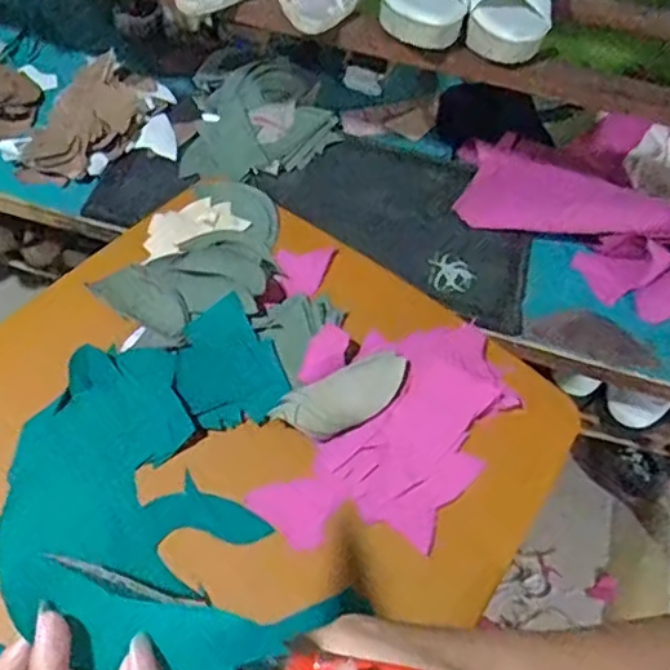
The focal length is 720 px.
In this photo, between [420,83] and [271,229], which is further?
[420,83]

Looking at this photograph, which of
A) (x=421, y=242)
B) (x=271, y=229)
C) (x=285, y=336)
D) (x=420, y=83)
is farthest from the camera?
(x=420, y=83)

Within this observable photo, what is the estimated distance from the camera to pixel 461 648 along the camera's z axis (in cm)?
33.3

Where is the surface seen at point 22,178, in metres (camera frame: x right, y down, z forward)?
(-0.406, -0.203, 0.914)

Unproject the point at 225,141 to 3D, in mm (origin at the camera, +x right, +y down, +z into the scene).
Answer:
(-147, -260, 952)

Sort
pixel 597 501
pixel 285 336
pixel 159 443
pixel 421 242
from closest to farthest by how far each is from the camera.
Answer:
1. pixel 159 443
2. pixel 285 336
3. pixel 421 242
4. pixel 597 501

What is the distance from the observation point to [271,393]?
651 mm

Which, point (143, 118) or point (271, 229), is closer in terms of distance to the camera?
point (271, 229)

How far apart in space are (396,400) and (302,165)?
0.436 m

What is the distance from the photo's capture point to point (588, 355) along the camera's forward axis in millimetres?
872

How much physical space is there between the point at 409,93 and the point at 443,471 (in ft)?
2.070

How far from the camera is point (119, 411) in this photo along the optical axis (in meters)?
0.618

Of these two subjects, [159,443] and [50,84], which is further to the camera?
[50,84]

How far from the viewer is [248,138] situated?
96.1 centimetres

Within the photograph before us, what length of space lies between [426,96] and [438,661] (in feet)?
2.885

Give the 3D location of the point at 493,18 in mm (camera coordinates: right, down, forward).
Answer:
(156, -312, 704)

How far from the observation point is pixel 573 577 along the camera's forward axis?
139.7 centimetres

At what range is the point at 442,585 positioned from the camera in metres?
0.581

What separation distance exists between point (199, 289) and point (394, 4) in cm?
34.2

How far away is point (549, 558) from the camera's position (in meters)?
1.403

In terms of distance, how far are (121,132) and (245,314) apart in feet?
1.331

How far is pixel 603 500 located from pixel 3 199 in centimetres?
121.5

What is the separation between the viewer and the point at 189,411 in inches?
24.86
